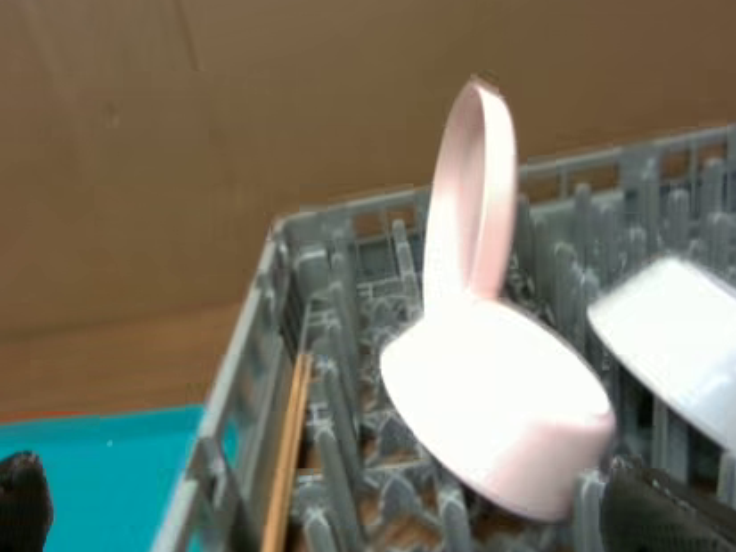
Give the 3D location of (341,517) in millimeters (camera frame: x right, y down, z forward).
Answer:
(-14, 122, 291)

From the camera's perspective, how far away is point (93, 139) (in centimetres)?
57.2

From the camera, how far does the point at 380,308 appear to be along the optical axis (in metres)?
0.519

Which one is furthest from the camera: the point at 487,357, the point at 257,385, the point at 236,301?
the point at 236,301

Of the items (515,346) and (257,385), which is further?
(257,385)

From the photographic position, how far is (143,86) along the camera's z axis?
55.1 cm

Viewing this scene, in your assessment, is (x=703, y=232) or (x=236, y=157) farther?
(x=236, y=157)

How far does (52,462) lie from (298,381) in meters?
0.206

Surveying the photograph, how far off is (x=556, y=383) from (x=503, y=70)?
37.7 cm

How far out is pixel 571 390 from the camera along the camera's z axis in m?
0.266

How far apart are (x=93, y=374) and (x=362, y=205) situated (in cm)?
31.7

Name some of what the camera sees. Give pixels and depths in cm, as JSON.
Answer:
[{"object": "chopsticks", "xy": [284, 463], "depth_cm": 35.6}]

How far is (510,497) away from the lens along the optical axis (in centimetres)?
24.7

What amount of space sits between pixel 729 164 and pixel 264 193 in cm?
43.2

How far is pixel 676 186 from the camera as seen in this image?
54.2 centimetres

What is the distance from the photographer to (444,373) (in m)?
0.268

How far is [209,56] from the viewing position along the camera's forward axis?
54.0 centimetres

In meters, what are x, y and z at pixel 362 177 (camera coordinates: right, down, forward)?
(-0.007, -0.101, 0.595)
